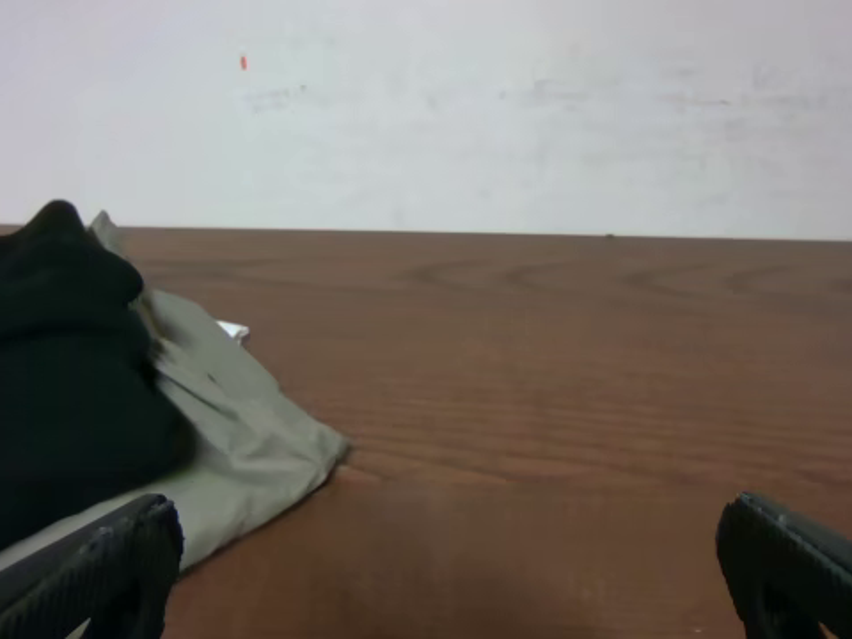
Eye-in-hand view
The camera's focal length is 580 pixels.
Where does the black fabric at <32, 426> sit laterally compared with the fingertips?
A. 17.6 centimeters to the left B. 17.6 centimeters to the right
A.

Guess how far the black fabric at <32, 426> is from the lens.
A. 24.0 centimeters B. 50.7 centimeters
A.

